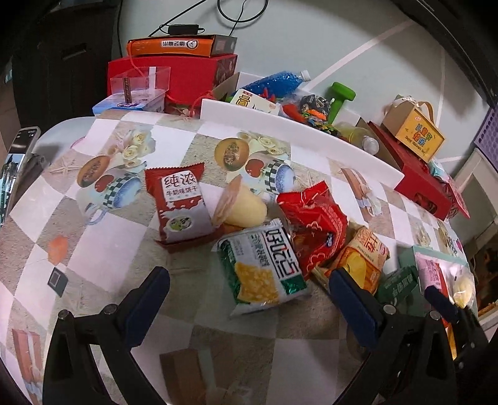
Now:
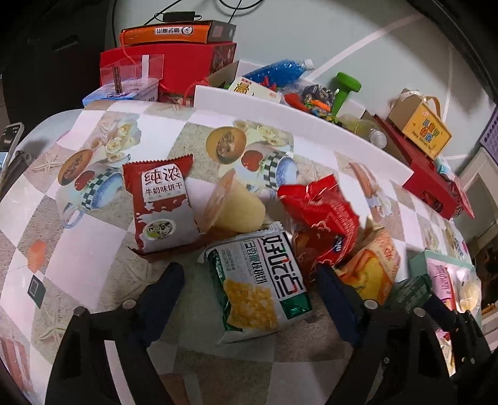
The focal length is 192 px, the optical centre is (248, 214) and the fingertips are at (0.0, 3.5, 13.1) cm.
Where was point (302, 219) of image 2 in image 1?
[298, 221]
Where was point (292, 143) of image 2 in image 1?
[290, 151]
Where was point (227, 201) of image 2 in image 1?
[235, 202]
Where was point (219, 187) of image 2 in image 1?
[227, 191]
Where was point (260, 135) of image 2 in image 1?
[261, 145]
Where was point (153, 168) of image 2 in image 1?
[171, 174]
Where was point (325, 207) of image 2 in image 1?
[317, 209]
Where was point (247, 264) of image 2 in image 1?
[253, 251]
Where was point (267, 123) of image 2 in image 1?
[267, 134]
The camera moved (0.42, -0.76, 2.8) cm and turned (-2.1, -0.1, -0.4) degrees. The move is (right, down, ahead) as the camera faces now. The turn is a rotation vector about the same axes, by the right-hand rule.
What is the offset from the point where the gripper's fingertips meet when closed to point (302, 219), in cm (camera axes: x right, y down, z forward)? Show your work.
Match in image 1: (298, 221)
Lens distortion: small
With the camera's turn undone = (298, 221) rotated by (2.1, 0.1, 0.4) degrees = (298, 214)
Parallax in y = 214 - 219 = -5 px, too small to triangulate
Depth by eye: about 12.0 cm
Right of the camera = (x - centre x) * depth / focal length = (302 - 248) * 12.0 / 192 = 3.4 cm
Down from the camera = (y - centre y) * depth / focal length = (219 - 214) * 12.0 / 192 = 0.3 cm
From the fingertips = (right, down, depth) - fingertips = (3.4, 0.3, 12.0) - (0.0, 3.5, 13.1) = (3.4, -3.2, -1.1) cm
Between the fingers? no
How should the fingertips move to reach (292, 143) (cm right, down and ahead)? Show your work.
Match in image 1: (290, 151)
Lens distortion: small
With the camera's turn undone = (290, 151) rotated by (2.1, 0.1, 0.4) degrees = (291, 143)
Parallax in x = 291 - 292 = -1 px, too small to triangulate
Depth by eye: about 21.0 cm
Right of the camera: about 5.2 cm
Down from the camera: about -8.4 cm
From the fingertips = (right, down, depth) - fingertips = (5.2, -8.4, 21.0) - (0.0, 3.5, 13.1) = (5.2, -11.9, 7.9) cm
Between the fingers? no
